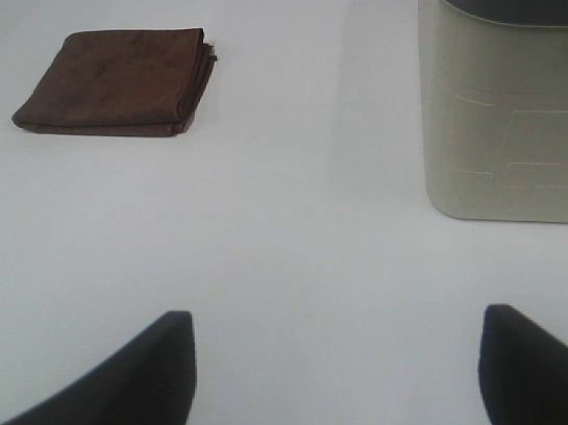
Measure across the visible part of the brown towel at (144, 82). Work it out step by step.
Real size ≈ 17.1 cm
Edge pixels: (40, 82), (205, 82)
Size in the image = 205 − 40 = 165 px
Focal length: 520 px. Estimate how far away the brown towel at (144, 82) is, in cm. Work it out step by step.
Depth = focal length × real size ÷ size in the image = 520 × 17.1 ÷ 165 = 53.9 cm
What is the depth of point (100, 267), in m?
0.428
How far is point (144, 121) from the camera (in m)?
0.519
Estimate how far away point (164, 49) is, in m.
0.584
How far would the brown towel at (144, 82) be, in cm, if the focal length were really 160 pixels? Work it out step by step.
Depth = focal length × real size ÷ size in the image = 160 × 17.1 ÷ 165 = 16.6 cm
